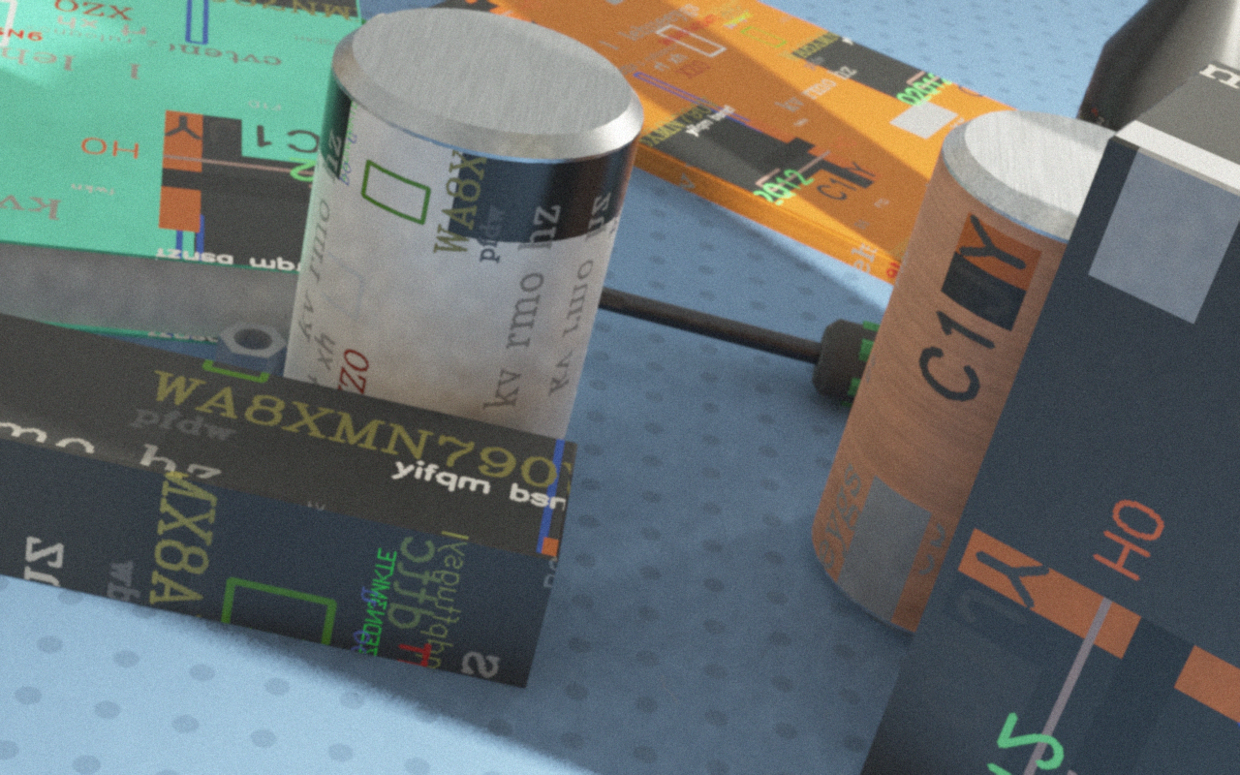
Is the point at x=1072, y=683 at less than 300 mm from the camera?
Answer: no
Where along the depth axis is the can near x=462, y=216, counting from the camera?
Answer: about 432 mm
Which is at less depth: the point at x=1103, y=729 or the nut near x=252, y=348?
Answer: the point at x=1103, y=729
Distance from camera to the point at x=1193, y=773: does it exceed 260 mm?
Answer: yes
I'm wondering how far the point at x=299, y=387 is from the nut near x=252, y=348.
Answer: about 80 mm
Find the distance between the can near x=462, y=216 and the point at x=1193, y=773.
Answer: about 194 mm
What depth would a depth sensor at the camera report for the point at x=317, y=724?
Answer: about 417 mm
